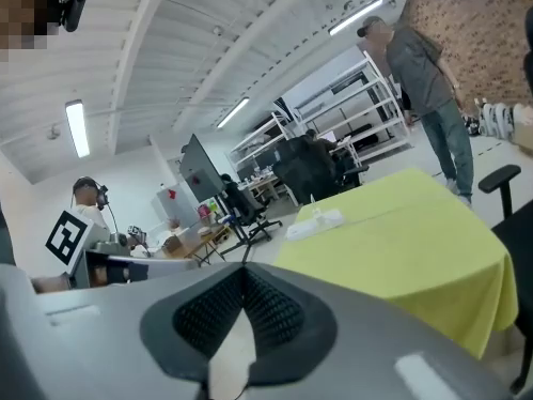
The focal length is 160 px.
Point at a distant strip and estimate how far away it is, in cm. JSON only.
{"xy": [317, 221], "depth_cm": 53.0}
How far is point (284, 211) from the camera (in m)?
3.158
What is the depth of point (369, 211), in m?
0.479
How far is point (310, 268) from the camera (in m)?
0.403
